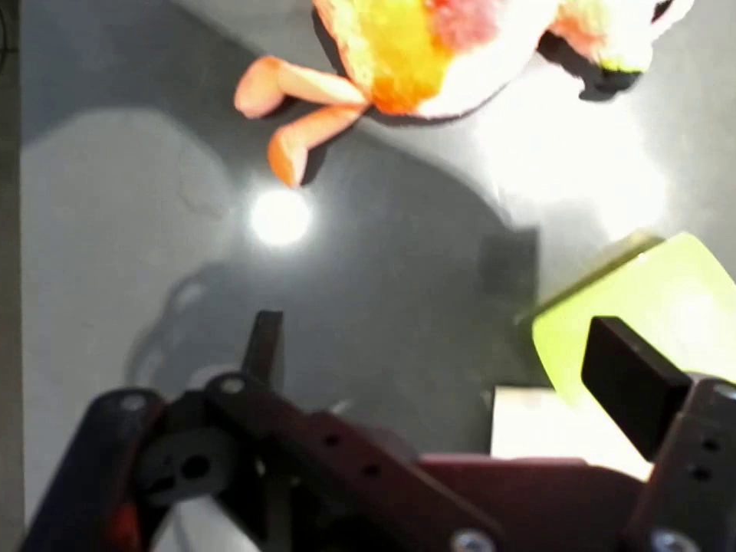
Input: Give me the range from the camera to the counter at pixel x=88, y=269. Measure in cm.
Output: It's 37.3 cm away.
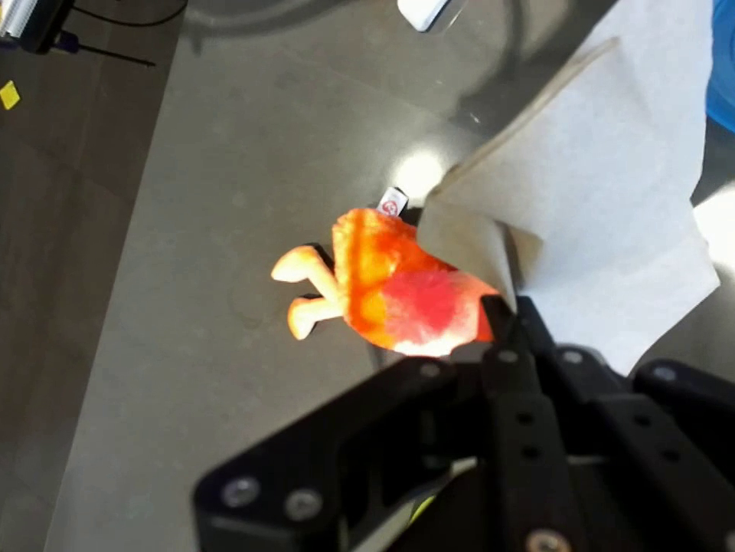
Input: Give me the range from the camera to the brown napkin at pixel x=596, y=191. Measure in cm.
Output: It's 14.5 cm away.
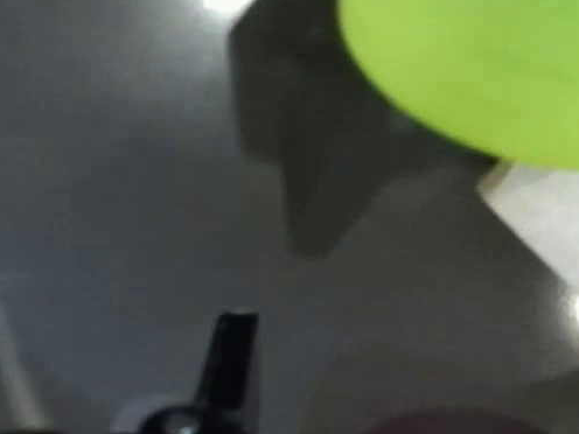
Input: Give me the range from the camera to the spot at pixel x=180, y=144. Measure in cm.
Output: It's 17.7 cm away.
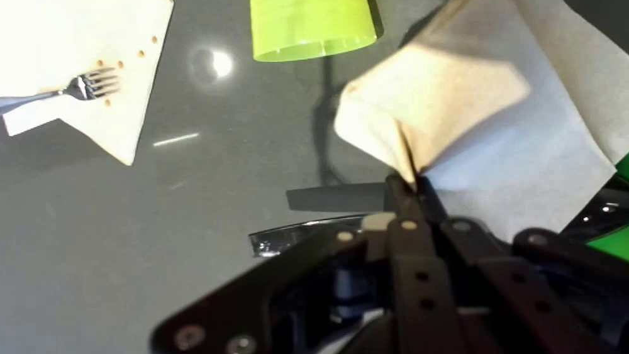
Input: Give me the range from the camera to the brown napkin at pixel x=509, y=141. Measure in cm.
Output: It's 16.2 cm away.
